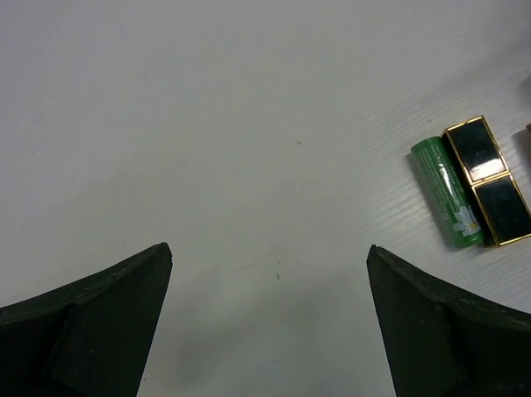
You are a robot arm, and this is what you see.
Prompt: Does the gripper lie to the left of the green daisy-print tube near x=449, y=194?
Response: yes

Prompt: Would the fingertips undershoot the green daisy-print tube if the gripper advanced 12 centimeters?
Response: no

